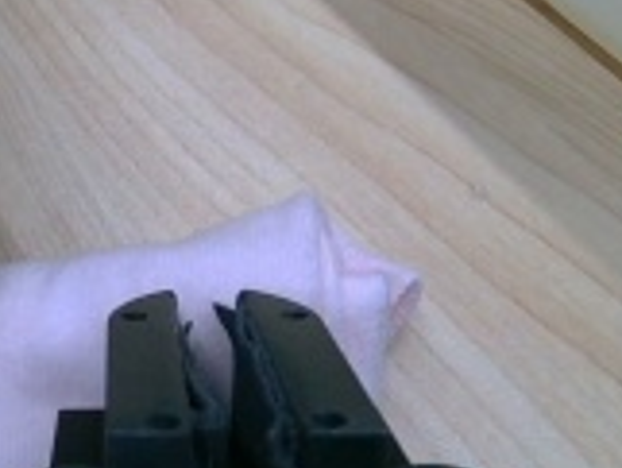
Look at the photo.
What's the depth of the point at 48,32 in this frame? Roughly 17.3 cm from the viewpoint.
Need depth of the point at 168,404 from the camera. The depth is 6.8 cm.
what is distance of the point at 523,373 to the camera Depth: 14.8 cm.
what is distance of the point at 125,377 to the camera Roughly 7.2 cm from the viewpoint.
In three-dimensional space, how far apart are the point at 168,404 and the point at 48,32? Best guess: 12.7 cm.
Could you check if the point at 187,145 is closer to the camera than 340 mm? yes
